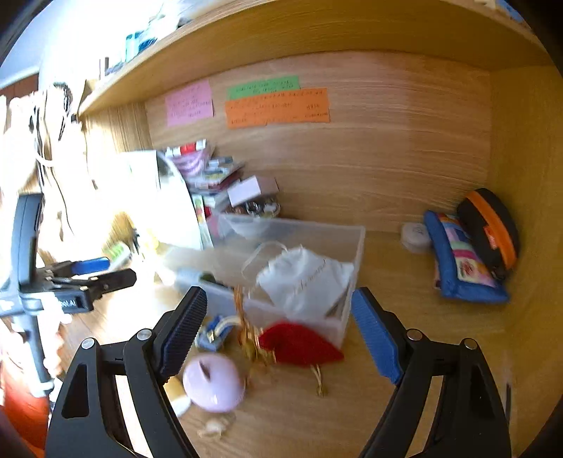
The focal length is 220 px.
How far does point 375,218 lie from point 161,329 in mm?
405

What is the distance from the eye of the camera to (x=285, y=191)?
436 mm

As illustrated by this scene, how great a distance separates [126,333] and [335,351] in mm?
288

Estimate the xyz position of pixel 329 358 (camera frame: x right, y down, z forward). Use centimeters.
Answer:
(4.9, 11.8, 18.2)

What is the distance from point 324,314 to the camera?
0.790ft

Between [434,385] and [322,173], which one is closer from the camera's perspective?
[434,385]

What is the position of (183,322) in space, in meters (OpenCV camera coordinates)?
(-0.039, 0.036, 0.079)

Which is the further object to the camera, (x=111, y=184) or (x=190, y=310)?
(x=111, y=184)

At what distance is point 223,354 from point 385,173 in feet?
1.243

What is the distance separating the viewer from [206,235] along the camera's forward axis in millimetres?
404

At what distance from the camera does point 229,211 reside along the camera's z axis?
0.410 meters

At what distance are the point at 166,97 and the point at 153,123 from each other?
8.6 cm

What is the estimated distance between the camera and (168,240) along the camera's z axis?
455 mm

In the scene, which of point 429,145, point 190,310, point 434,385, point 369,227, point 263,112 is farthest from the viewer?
point 369,227

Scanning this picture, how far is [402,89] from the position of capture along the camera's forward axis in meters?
0.256

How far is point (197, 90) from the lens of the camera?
0.375m

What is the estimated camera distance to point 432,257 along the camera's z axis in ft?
1.037
